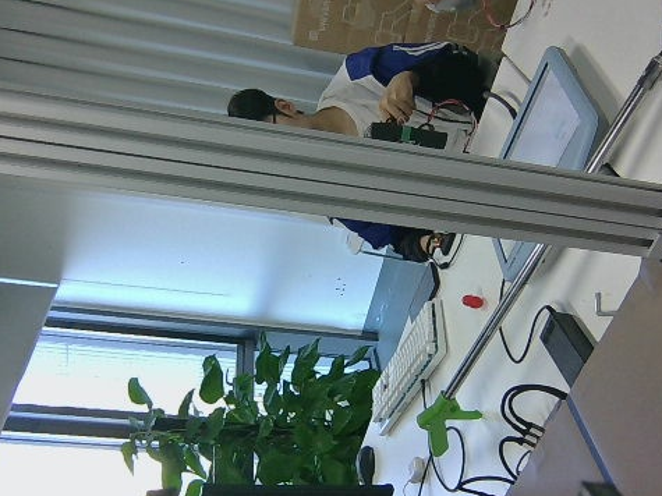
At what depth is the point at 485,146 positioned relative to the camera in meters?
1.20

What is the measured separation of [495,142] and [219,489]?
752mm

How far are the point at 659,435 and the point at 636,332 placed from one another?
0.10 meters

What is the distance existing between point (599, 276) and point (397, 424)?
2.662 feet

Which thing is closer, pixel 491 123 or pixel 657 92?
pixel 657 92

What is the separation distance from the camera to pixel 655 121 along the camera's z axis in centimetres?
74.6

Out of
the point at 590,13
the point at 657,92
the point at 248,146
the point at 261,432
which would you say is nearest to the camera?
the point at 248,146

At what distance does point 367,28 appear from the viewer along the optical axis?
2841 mm

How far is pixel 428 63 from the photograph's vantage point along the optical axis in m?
1.50

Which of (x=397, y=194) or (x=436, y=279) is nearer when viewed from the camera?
(x=397, y=194)

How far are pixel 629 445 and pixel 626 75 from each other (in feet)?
1.51

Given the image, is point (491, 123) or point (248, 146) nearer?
point (248, 146)

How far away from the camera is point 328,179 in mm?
504

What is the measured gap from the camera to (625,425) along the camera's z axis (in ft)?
2.02

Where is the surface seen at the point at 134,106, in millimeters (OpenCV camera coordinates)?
(-145, -104, 480)

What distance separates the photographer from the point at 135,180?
1.616 ft

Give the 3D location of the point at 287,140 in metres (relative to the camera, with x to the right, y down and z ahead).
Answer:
(-0.032, -0.081, 0.490)

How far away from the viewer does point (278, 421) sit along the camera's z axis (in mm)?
3109

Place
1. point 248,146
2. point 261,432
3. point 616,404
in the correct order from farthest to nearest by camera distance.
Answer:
point 261,432 > point 616,404 > point 248,146

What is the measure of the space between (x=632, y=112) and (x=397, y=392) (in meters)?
0.85

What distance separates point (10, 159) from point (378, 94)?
120.0 centimetres

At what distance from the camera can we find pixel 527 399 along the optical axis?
89.4 cm

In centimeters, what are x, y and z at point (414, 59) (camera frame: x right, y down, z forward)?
(19.5, -44.2, 153.1)
